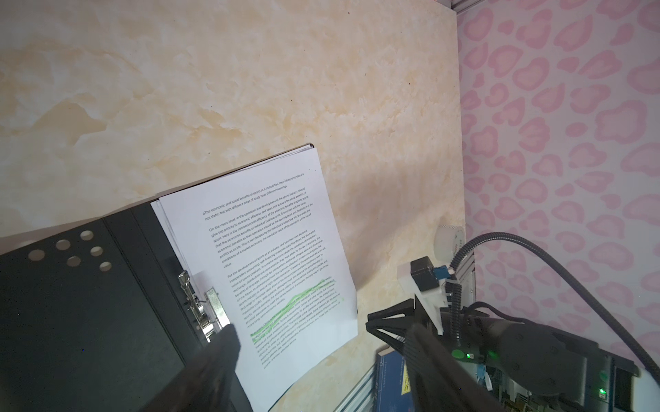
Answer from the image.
distance camera the spot at pixel (x=213, y=219)
Roughly is fine. Write numbers in words. -> Two hundred sixty-six millimetres.
distance camera the spot at pixel (x=155, y=366)
Roughly is fine. Write numbers in words. -> Two hundred thirty-six millimetres.
distance camera the spot at pixel (x=337, y=374)
Roughly is fine. Write numbers in words. -> Four hundred thirteen millimetres.
distance camera the spot at pixel (x=303, y=60)
Roughly is fine. Write numbers in words. -> Three hundred thirty-five millimetres.
distance camera the spot at pixel (x=287, y=318)
Roughly is fine. Write numbers in words. -> Three hundred thirty-seven millimetres.
distance camera the spot at pixel (x=192, y=305)
Roughly is fine. Write numbers in words. -> Two hundred fifty-four millimetres.
